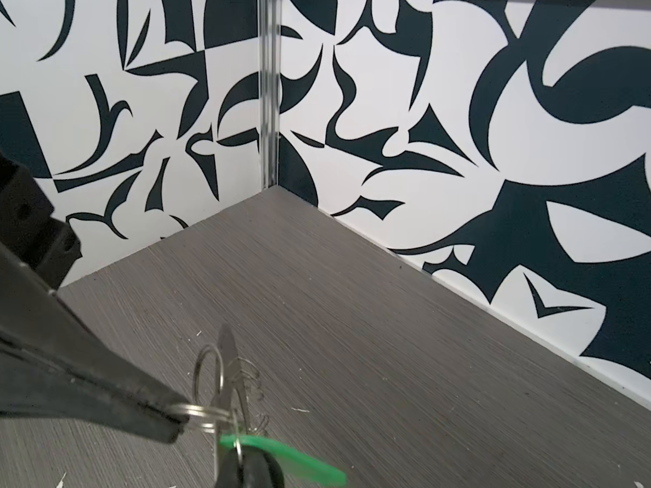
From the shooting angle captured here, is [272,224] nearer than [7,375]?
No

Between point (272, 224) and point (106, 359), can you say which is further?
point (272, 224)

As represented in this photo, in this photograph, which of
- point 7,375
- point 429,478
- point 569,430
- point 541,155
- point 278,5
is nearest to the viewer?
point 7,375

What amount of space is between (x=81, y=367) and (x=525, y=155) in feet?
1.94

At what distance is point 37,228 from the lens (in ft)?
0.40

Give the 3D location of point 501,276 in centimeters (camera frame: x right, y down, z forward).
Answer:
(25.8, 4.9, 64.5)

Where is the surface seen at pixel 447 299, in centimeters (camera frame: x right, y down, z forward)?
(18.5, 8.6, 65.0)

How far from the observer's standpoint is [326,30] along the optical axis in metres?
0.68

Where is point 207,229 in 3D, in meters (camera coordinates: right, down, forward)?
(-0.249, -0.028, 0.733)

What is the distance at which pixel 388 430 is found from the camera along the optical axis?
0.46 metres

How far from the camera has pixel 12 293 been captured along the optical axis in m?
0.08

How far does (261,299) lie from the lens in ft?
1.97

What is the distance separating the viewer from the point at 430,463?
441 millimetres

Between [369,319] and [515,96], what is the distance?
336 millimetres

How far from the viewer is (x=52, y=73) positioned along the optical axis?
1.645ft

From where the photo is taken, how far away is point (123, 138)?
0.62 meters

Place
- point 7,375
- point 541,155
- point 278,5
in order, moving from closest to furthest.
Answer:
point 7,375 → point 541,155 → point 278,5

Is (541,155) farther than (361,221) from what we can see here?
No

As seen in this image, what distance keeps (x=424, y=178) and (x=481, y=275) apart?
174 millimetres

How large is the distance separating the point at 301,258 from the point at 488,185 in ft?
1.01

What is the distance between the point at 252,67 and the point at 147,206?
35.1cm

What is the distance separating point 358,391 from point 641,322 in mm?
351

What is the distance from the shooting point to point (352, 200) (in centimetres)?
79.1
